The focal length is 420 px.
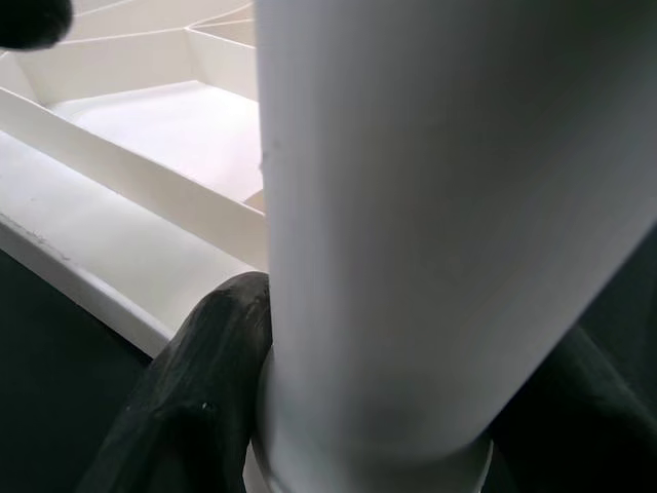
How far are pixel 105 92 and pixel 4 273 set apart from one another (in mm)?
181

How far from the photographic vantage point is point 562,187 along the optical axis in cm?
4.6

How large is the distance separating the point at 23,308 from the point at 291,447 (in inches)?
6.33

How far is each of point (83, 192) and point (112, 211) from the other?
26mm

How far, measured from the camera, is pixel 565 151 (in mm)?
44

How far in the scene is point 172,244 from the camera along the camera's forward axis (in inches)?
8.05

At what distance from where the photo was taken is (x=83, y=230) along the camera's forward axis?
0.684 ft

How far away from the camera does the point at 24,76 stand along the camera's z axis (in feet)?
0.935

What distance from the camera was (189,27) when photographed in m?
0.333

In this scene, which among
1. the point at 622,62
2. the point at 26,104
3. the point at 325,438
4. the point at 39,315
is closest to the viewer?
the point at 622,62

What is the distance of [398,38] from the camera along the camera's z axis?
0.128ft

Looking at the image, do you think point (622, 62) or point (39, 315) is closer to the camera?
point (622, 62)

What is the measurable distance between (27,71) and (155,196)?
169mm

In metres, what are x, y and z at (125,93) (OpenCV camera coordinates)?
(-0.155, -0.112, 0.315)

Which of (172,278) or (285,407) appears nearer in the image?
(285,407)

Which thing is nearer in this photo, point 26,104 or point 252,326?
point 252,326

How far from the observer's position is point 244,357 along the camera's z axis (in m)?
0.064

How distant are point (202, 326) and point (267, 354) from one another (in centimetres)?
1.2

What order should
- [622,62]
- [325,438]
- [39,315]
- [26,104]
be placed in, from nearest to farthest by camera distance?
[622,62]
[325,438]
[39,315]
[26,104]

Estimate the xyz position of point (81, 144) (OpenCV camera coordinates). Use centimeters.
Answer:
(-13.5, -5.3, 22.6)

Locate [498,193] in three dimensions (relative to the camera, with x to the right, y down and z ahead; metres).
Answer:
(0.019, -0.005, 0.046)

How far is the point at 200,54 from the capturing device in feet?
1.064
